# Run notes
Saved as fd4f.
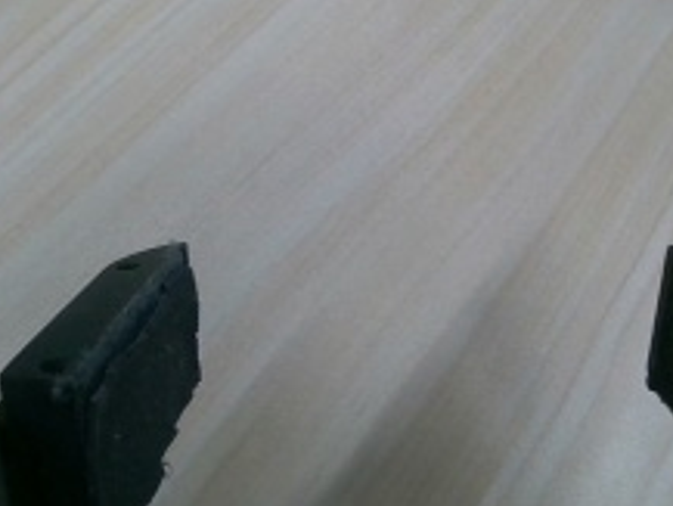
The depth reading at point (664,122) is 165 mm.
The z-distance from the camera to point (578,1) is 177 mm.
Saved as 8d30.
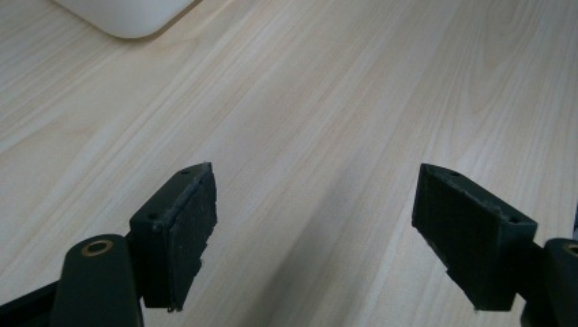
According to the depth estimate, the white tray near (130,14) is 162 mm from the camera.
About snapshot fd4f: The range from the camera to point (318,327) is 137 mm.
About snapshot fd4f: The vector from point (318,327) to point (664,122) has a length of 102 mm.
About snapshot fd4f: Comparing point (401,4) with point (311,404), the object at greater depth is point (401,4).
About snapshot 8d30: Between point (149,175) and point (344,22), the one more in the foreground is point (149,175).
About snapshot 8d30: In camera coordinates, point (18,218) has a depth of 131 mm.
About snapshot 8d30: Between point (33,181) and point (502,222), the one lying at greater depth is point (33,181).
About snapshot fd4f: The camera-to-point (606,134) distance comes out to 162 mm.
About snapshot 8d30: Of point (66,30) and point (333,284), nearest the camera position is point (333,284).
